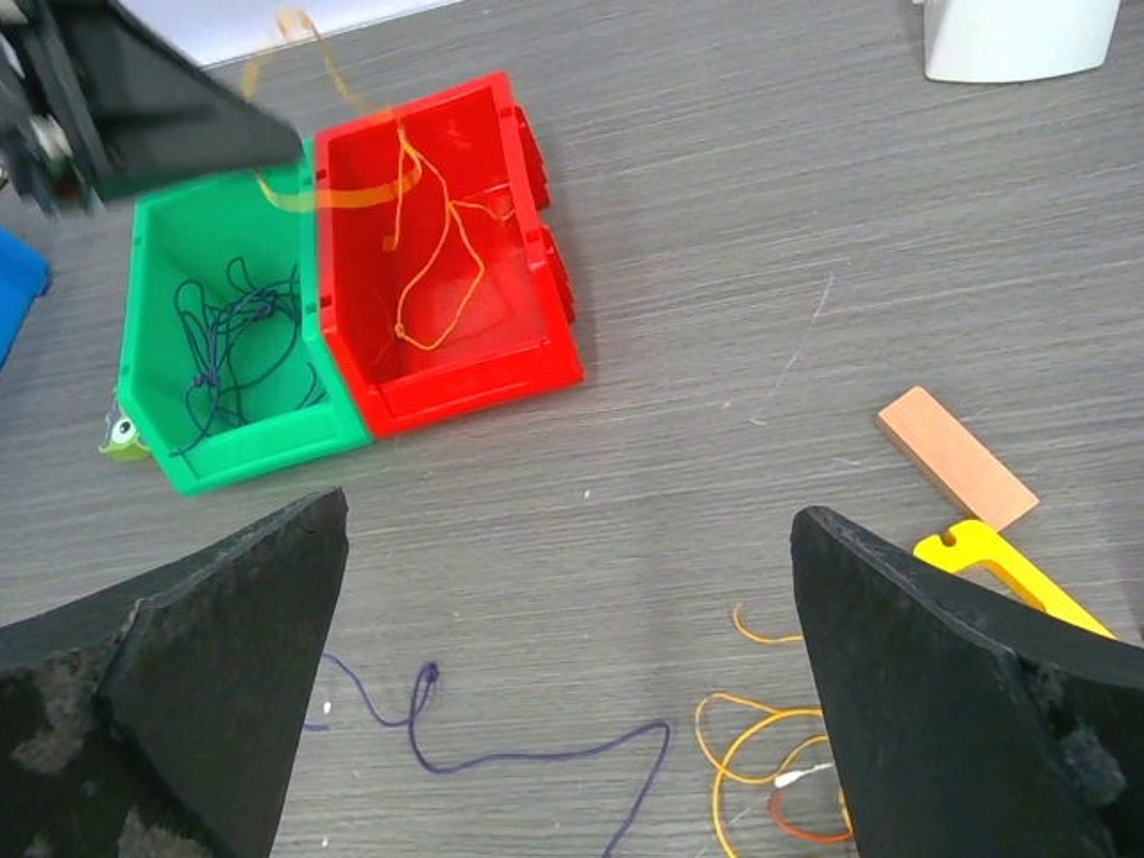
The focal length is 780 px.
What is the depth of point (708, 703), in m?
0.353
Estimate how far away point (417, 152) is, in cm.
46.3
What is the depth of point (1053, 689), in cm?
6.8
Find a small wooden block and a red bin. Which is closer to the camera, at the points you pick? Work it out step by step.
Small wooden block: pixel (930, 437), depth: about 36.0 cm
Red bin: pixel (494, 322), depth: about 46.2 cm
Compare the depths: 36.0 < 46.2
Closer: small wooden block
